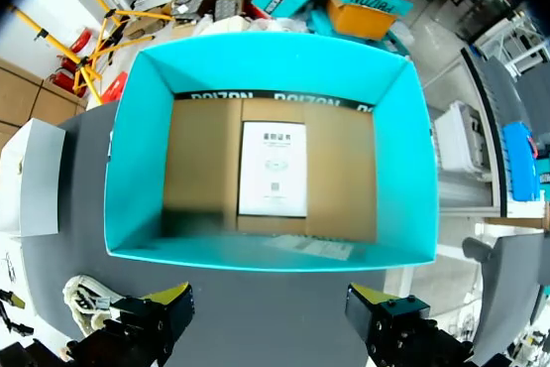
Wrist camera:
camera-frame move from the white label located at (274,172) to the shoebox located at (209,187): 10.9 cm to the left, 2.6 cm down and 0.3 cm back
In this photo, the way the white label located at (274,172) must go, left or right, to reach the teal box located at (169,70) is left.
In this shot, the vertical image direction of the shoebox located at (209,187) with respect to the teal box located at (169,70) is down.
